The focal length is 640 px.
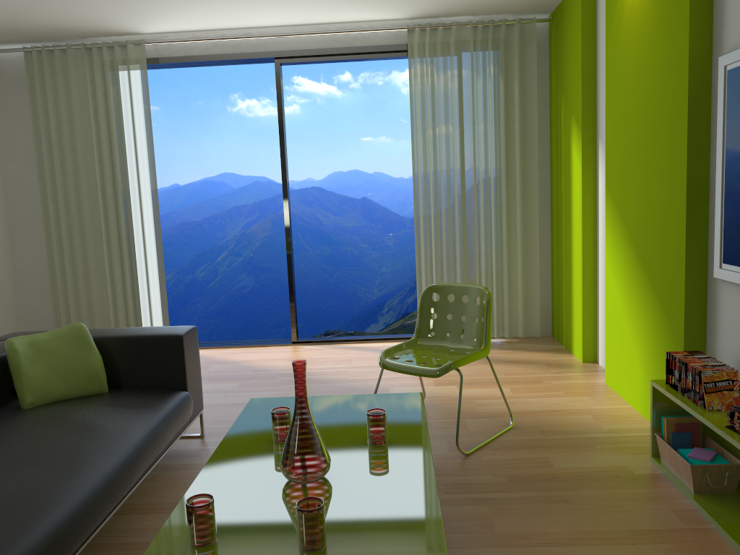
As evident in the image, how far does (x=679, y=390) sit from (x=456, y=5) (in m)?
3.29

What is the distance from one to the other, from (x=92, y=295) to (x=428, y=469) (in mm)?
4200

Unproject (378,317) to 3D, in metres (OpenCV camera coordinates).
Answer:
(0.15, 0.74, 11.84)

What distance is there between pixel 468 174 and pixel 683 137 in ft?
7.99

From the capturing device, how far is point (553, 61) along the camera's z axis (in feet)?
16.6

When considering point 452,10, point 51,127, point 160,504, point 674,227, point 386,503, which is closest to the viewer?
point 386,503

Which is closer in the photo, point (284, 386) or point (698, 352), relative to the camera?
point (698, 352)

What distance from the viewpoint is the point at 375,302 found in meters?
11.8

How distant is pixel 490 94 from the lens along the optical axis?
5.15 metres

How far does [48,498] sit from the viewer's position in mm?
2043

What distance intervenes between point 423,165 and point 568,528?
3389 mm

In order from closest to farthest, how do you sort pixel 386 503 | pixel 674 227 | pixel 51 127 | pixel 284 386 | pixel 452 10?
pixel 386 503 < pixel 674 227 < pixel 284 386 < pixel 452 10 < pixel 51 127

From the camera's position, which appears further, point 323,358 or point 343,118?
point 343,118

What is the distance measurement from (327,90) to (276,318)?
165 inches

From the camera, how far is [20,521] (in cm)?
190

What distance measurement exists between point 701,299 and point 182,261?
9529mm

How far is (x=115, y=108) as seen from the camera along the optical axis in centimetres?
528

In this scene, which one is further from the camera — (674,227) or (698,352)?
(674,227)

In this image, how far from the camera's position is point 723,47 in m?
2.71

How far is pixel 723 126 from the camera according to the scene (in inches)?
105

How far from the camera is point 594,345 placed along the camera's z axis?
460 centimetres

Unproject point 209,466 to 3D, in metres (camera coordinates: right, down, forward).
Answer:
(-0.56, 0.67, 2.26)

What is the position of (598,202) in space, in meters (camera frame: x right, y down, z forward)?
(1.58, -0.52, 4.43)
